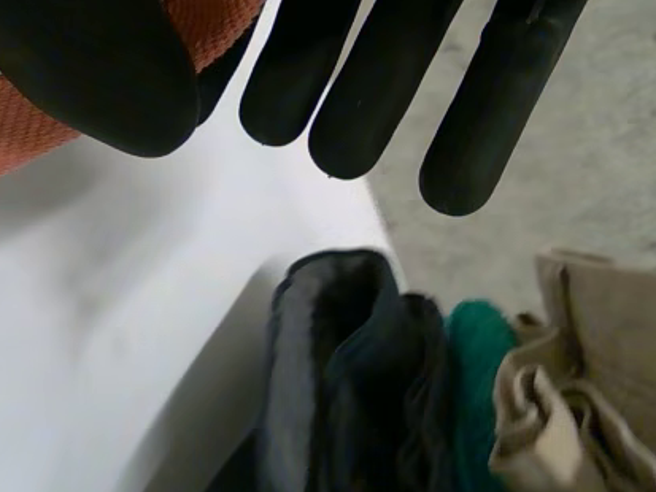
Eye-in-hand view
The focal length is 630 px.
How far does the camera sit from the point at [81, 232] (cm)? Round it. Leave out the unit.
20
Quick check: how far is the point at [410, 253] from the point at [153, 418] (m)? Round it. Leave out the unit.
0.40
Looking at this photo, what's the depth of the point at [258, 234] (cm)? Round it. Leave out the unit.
33
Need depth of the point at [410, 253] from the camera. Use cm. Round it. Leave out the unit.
59
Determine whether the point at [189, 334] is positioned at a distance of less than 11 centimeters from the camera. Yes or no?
No
